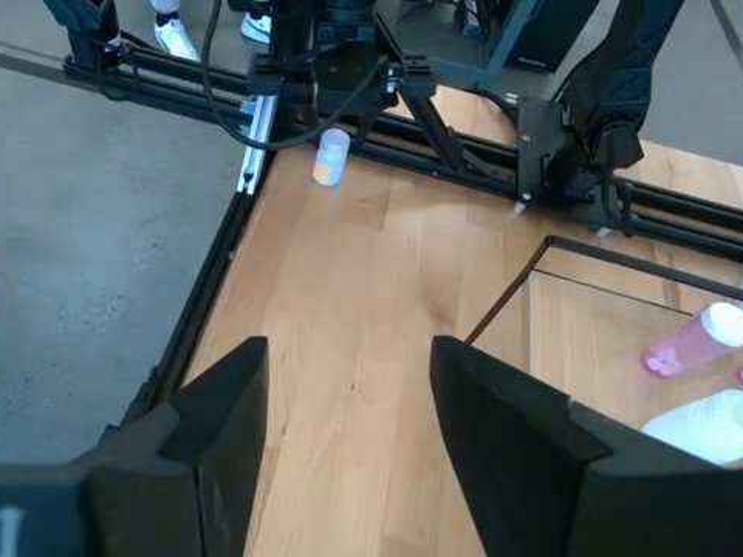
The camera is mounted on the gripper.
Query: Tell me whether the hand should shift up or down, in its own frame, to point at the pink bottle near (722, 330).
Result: Shift down.
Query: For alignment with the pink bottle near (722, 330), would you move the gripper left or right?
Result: My answer: right.
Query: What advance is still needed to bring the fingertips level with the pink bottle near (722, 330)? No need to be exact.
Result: Close to 164 mm.
